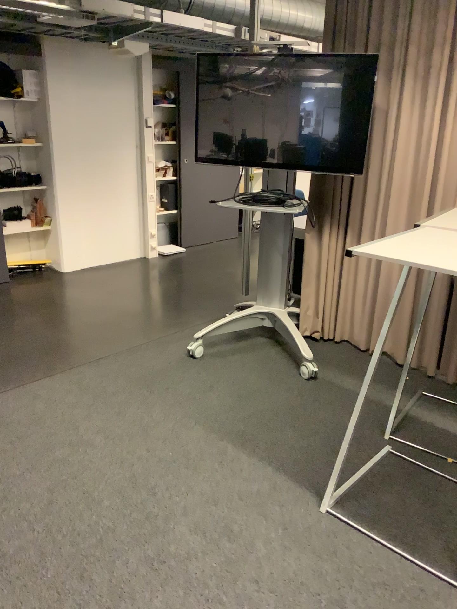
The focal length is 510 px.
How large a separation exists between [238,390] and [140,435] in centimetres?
69

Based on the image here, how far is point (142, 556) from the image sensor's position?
1825 mm

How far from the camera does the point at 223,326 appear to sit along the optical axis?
11.6ft

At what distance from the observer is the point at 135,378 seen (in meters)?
3.09

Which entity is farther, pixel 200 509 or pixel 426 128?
pixel 426 128

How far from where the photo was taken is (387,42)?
2945 millimetres

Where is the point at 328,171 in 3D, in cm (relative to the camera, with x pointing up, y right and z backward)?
(76, 60, -303)

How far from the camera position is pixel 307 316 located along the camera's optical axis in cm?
371

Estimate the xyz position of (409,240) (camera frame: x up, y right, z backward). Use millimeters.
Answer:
(206, 650, -1812)

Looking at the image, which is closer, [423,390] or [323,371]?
[423,390]

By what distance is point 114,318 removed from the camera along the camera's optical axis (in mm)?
4000

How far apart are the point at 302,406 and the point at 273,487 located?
0.72 metres

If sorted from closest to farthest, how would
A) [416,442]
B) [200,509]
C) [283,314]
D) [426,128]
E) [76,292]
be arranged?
[200,509], [416,442], [426,128], [283,314], [76,292]

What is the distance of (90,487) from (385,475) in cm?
130

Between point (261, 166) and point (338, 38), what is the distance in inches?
37.1

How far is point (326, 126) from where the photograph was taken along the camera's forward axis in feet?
9.75

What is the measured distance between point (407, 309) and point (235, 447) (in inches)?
49.8

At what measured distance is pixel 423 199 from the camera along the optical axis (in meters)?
2.98

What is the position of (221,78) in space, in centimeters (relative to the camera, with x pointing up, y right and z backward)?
(135, -4, -312)

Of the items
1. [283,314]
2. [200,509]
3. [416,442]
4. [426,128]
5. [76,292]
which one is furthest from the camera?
[76,292]

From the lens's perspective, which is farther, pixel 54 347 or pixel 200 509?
pixel 54 347

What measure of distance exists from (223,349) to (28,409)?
1.32 metres

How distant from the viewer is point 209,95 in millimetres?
3188
